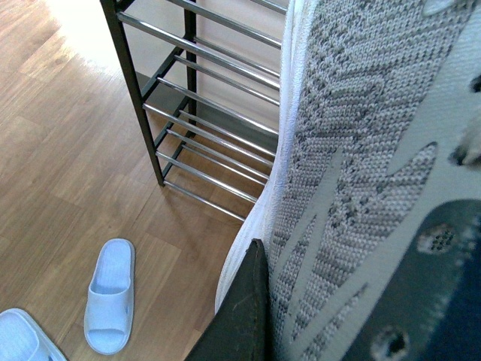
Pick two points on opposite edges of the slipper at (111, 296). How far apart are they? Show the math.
Actual size ≈ 8.7 cm
Edges: (87, 293), (133, 299)
Size in pixels = √((133 − 87)² + (299 − 293)²) = 46 px
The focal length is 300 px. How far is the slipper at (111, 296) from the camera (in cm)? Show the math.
Distance = focal length × actual size / size in pixels = 300 × 8.7 / 46 = 56.7 cm
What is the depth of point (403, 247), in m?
0.053
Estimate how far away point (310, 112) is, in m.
0.088
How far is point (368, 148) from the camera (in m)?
0.067
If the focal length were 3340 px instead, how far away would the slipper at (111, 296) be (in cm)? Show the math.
Distance = focal length × actual size / size in pixels = 3340 × 8.7 / 46 = 631.7 cm
